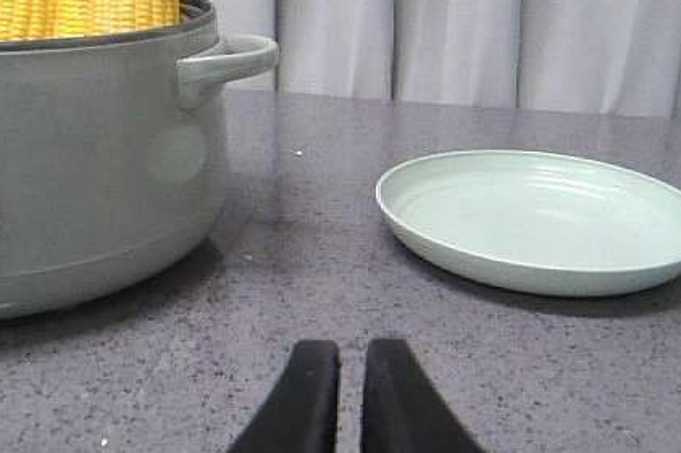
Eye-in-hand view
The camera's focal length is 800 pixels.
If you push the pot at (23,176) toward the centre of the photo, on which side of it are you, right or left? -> Left.
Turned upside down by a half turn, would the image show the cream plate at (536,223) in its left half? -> Yes.
